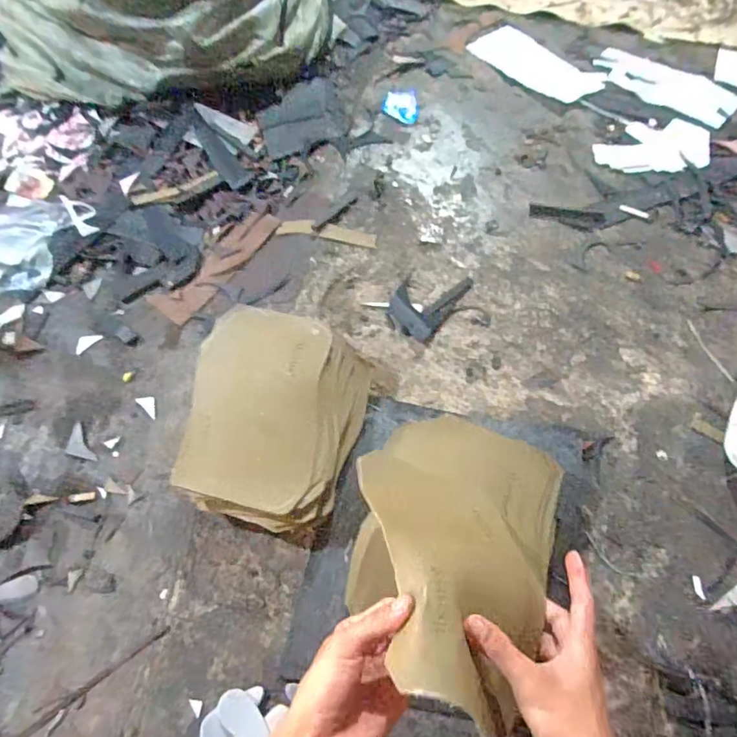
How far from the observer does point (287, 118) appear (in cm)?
100.6

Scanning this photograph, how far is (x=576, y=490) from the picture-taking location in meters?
0.627

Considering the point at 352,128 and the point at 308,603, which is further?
the point at 352,128

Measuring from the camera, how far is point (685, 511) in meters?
0.603

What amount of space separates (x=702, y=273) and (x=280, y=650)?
2.619ft

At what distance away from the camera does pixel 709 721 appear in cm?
50.3

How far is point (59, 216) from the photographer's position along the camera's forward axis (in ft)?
2.946

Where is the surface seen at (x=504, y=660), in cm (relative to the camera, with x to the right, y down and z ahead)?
(9.9, 21.3, 36.6)

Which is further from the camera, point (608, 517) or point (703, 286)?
point (703, 286)

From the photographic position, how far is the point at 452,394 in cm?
70.7

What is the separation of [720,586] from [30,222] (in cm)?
115.7

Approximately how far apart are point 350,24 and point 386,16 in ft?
0.291

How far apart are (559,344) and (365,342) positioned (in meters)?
0.283

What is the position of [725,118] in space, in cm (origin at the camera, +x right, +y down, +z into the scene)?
(66.1, -46.3, 93.0)

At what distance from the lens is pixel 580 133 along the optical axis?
93.3cm

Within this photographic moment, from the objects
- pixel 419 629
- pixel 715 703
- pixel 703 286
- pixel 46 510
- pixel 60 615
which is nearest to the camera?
pixel 419 629

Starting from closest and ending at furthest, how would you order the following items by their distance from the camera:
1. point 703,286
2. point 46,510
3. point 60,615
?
point 60,615, point 46,510, point 703,286

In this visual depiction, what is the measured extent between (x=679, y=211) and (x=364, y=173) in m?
0.538

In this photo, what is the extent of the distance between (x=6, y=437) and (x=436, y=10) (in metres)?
1.224

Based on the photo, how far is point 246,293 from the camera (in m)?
0.815

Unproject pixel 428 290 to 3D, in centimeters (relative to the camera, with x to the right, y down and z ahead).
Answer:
(9.5, -12.2, 78.6)

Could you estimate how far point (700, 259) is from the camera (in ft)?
2.604

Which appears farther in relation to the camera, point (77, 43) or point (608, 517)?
point (77, 43)
